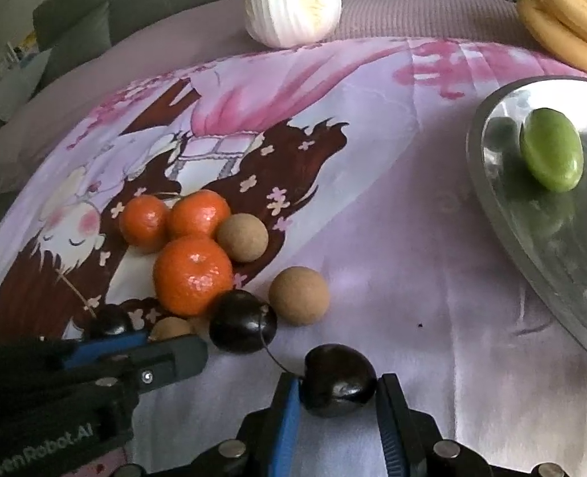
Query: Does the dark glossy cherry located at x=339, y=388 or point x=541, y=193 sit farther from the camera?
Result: point x=541, y=193
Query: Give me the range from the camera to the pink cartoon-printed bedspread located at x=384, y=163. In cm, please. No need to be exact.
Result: about 20 cm
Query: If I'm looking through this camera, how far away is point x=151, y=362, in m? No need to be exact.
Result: about 0.12 m
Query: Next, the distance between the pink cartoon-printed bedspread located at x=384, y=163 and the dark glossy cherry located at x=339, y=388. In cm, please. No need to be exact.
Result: about 13 cm
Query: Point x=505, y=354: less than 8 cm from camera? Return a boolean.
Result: false
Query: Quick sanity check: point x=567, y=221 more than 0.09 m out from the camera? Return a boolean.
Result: true
